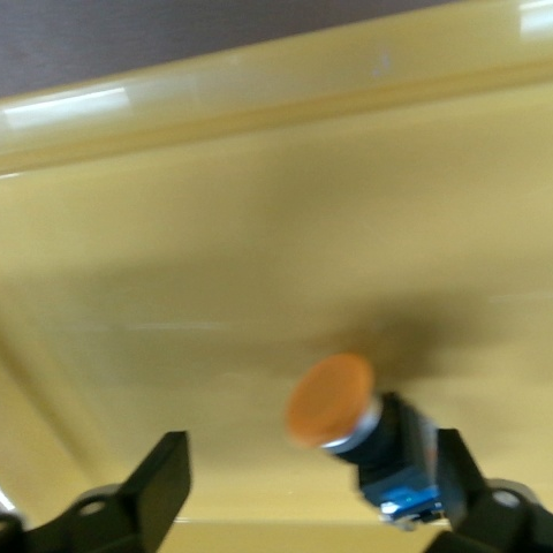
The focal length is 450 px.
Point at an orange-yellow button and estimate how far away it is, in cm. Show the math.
Position in the image: (333, 394)
Edge pixels: (302, 443), (358, 356)
Size in pixels = √((358 - 302)² + (443 - 356)²) = 103 px
Actual size ≈ 3.8 cm
Depth = focal length × actual size / size in pixels = 450 × 3.8 / 103 = 16.6 cm
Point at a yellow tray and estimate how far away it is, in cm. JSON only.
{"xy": [456, 192], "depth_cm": 14.6}
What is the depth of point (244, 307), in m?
0.181
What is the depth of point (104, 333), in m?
0.198
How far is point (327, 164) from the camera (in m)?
0.147
